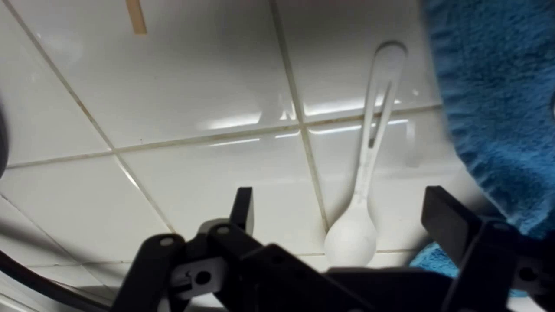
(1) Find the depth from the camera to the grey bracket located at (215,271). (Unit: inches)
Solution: 4.5 inches
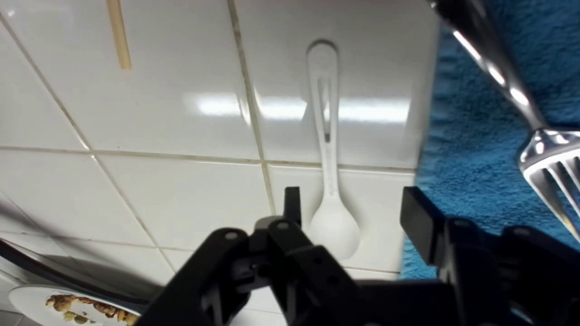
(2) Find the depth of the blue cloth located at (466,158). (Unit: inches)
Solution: 6.2 inches
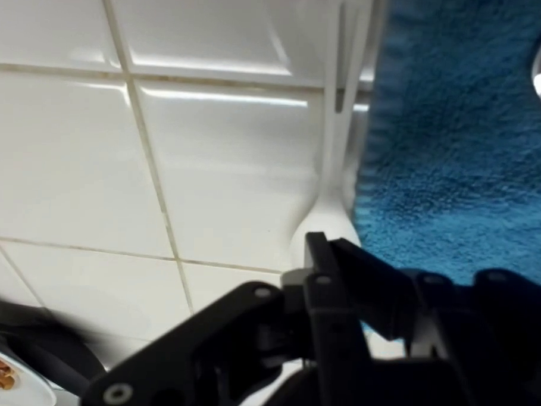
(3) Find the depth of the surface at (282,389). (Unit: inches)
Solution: 3.5 inches
